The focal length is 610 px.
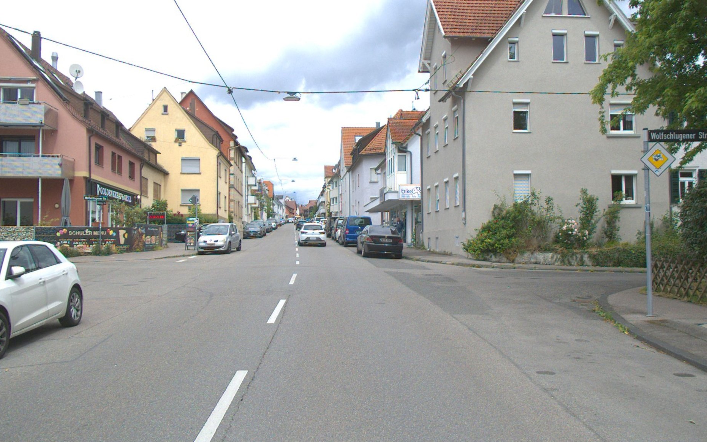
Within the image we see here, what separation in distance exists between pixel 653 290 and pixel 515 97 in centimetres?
1473

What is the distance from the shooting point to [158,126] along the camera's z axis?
2318 inches

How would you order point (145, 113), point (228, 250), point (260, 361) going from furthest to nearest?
1. point (145, 113)
2. point (228, 250)
3. point (260, 361)

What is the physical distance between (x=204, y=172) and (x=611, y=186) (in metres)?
41.3

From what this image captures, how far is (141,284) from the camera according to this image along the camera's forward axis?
700 inches

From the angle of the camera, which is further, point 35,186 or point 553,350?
point 35,186

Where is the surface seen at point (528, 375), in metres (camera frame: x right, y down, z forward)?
(1.86, 1.56, 6.50)

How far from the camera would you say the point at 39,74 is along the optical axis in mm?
36763

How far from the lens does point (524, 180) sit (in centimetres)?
2668

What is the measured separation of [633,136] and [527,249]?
7.11 m

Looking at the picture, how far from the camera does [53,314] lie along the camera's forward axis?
916cm

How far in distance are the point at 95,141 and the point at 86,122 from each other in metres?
1.29

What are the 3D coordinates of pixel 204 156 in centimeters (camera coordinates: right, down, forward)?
(-1432, -597, 5917)

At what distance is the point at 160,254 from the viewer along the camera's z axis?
104ft

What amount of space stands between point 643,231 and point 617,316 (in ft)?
59.4

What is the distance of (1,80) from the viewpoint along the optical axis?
118 feet

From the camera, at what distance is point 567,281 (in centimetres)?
1756

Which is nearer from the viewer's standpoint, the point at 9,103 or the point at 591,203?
the point at 591,203

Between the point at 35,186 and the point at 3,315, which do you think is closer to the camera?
the point at 3,315

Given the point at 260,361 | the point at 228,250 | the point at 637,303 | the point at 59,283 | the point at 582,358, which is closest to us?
the point at 260,361

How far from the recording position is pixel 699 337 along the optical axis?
27.2 feet

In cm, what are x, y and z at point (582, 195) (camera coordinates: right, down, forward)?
(974, -105, 2604)

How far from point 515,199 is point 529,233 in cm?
166
